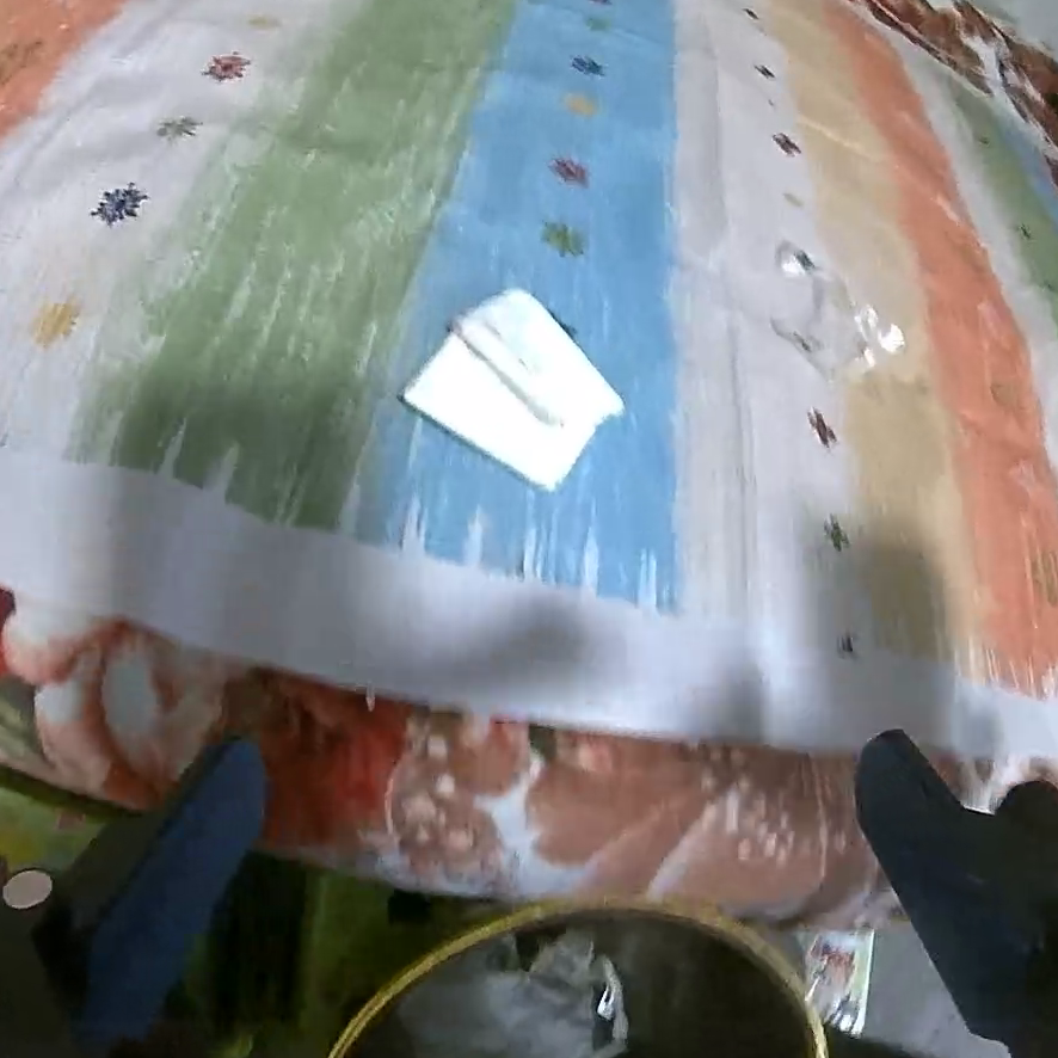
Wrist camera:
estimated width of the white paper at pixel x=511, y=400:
0.068m.
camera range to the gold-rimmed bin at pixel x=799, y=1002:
0.284m.
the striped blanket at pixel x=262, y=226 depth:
0.261m.
